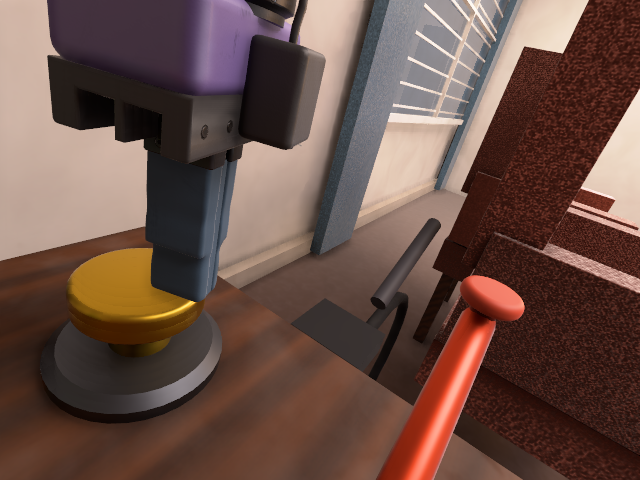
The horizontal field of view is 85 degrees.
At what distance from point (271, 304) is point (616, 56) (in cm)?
140.2

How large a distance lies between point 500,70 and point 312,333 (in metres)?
4.38

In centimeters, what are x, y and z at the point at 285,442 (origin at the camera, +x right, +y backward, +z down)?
(-2.0, -20.3, 11.7)

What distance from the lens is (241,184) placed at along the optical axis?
1.47 metres

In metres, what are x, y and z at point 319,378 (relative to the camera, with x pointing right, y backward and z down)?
(0.000, -0.251, 0.099)

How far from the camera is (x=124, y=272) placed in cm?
20.9

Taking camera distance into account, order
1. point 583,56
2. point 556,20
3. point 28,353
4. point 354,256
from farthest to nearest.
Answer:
point 556,20 → point 354,256 → point 583,56 → point 28,353

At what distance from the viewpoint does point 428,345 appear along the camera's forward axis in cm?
163.1

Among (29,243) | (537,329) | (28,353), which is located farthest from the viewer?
(29,243)

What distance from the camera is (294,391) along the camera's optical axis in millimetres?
236

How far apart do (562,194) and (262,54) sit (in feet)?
2.19

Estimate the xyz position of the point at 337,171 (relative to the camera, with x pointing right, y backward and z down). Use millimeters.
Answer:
(94, -1891, -368)

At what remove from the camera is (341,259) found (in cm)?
216.9

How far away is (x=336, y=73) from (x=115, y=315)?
1738 millimetres

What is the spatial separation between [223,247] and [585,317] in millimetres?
1292

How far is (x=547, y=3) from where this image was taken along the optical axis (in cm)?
351.9

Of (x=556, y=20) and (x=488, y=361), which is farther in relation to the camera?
(x=556, y=20)

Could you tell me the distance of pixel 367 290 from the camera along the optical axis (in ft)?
6.32

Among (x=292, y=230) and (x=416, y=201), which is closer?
(x=292, y=230)

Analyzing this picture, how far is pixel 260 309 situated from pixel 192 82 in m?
0.23

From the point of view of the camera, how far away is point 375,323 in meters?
0.75

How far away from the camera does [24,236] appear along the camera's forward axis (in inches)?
34.68

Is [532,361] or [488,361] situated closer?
[532,361]
